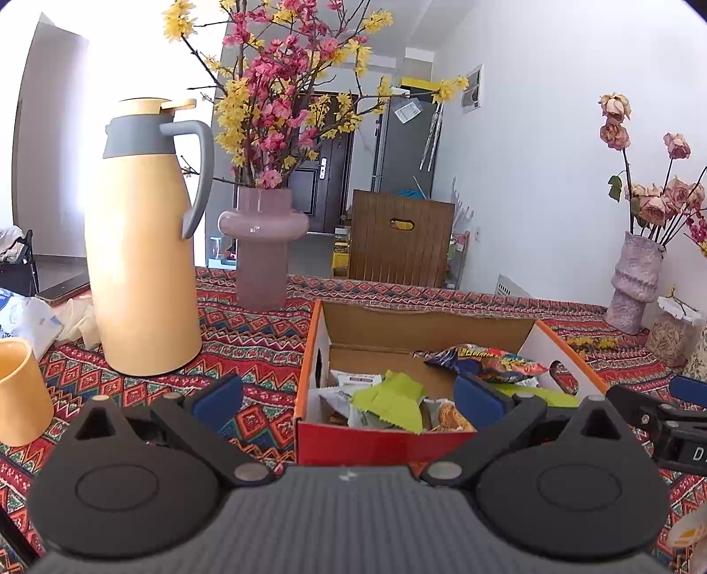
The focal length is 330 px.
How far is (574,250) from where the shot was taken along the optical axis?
1.017 metres

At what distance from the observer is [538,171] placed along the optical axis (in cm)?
124.1

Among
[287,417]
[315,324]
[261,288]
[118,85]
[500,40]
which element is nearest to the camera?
[287,417]

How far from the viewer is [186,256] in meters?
0.333

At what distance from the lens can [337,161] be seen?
177.14 inches

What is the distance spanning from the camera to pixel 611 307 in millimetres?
639

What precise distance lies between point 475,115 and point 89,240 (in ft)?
7.700

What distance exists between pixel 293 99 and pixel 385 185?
2.758m

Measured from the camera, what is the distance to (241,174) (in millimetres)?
461

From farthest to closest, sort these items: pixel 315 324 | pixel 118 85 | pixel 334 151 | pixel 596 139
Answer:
pixel 334 151 > pixel 118 85 > pixel 596 139 > pixel 315 324

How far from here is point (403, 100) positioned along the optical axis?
8.731ft

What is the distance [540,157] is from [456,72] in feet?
5.424

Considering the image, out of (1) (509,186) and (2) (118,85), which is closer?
(1) (509,186)

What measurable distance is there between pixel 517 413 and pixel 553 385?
36.2 cm

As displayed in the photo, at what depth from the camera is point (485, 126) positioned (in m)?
1.785

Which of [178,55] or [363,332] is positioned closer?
[363,332]

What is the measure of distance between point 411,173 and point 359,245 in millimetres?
2017

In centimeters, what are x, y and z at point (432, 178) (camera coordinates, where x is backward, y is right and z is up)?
(-293.4, 78.9, 110.5)

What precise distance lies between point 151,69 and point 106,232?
291.3cm

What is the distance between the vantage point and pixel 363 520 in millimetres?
46

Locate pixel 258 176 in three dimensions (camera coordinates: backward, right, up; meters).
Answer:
(-0.446, -0.132, 0.171)

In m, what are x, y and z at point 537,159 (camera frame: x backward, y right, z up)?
(-1.241, 0.863, 0.619)

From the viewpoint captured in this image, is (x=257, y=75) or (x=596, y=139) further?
(x=596, y=139)
